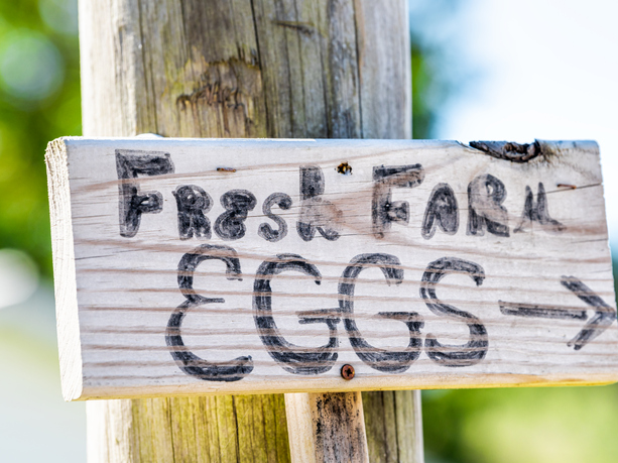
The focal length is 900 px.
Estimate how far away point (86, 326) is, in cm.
43.0
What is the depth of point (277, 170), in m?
0.47
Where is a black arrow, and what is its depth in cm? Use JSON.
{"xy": [570, 314], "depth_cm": 50.1}
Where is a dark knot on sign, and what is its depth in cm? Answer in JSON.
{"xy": [508, 150], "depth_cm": 50.5}
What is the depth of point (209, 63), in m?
0.51
